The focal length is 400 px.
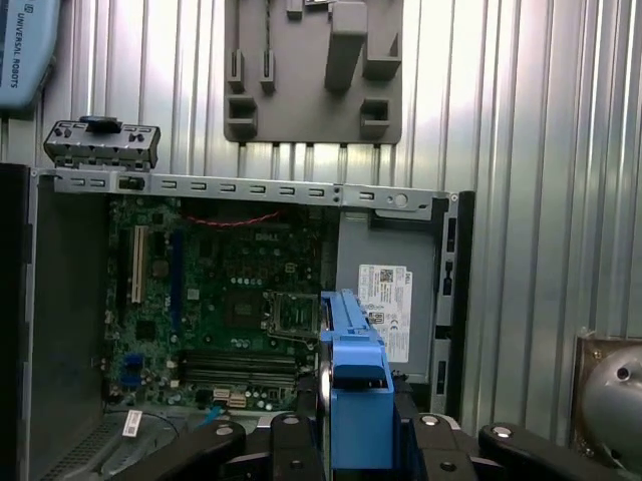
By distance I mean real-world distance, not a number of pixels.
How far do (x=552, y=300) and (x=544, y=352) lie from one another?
0.064 meters

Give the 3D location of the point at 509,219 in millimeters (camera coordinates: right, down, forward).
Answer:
(225, -31, 473)

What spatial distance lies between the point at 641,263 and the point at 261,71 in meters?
0.504

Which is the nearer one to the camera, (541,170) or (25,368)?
(25,368)

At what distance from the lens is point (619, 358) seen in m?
0.462

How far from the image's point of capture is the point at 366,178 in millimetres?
468

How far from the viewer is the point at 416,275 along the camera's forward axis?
12.34 inches

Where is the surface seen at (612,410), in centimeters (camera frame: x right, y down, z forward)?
(33.0, 18.7, 44.3)

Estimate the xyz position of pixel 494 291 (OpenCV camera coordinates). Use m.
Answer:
(0.208, 0.055, 0.475)

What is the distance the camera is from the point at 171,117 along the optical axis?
462 mm

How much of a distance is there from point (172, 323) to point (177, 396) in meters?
0.083

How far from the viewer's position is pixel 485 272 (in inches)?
18.66

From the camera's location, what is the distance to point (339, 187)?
29.6cm

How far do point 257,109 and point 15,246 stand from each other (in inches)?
10.76

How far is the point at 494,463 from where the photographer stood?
0.337 ft

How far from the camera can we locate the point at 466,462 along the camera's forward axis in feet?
0.300

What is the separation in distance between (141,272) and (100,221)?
70mm

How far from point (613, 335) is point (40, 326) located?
1.986ft

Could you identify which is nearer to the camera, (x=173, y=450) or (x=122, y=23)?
(x=173, y=450)

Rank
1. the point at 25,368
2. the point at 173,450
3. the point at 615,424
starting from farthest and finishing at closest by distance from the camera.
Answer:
1. the point at 615,424
2. the point at 25,368
3. the point at 173,450

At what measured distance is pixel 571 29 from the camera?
1.542 feet

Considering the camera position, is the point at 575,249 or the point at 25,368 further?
the point at 575,249

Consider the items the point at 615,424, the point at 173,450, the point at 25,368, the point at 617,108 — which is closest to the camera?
the point at 173,450
